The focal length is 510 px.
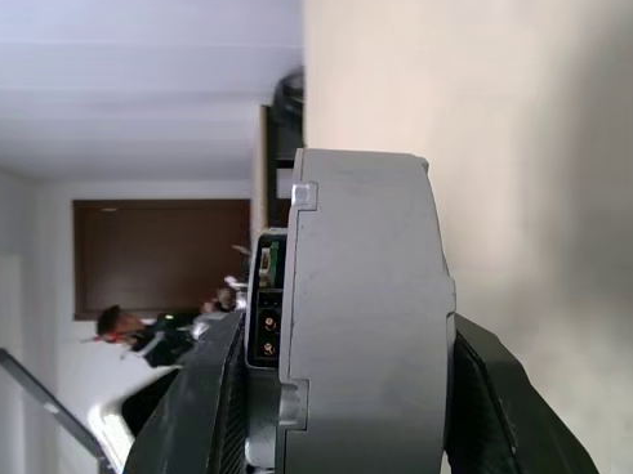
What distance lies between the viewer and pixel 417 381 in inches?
2.95

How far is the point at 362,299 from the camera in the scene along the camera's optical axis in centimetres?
7.8

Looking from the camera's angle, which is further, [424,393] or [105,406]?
[105,406]

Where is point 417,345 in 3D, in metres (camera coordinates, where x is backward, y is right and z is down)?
(-0.076, 0.015, 0.016)

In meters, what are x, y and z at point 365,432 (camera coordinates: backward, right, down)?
(-0.074, 0.007, 0.028)

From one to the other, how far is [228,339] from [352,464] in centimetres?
2.7

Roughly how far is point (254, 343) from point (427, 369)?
2.9cm

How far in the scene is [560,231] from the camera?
0.17 metres

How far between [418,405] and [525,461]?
15mm

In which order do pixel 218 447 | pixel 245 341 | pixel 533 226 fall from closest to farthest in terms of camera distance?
pixel 218 447
pixel 245 341
pixel 533 226

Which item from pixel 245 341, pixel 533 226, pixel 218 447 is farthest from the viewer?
pixel 533 226

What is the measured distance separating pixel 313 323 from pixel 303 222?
0.02 m

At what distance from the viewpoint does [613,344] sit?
147 millimetres

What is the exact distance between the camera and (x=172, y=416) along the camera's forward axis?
0.07 m

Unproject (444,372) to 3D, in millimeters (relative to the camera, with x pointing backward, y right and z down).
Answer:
(-75, 19, 20)

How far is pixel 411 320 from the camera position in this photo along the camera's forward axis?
0.08 meters

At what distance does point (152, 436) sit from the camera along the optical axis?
0.07m

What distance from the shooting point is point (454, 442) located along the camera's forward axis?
0.08 metres

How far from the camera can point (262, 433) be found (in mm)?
84

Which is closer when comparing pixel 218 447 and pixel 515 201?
pixel 218 447
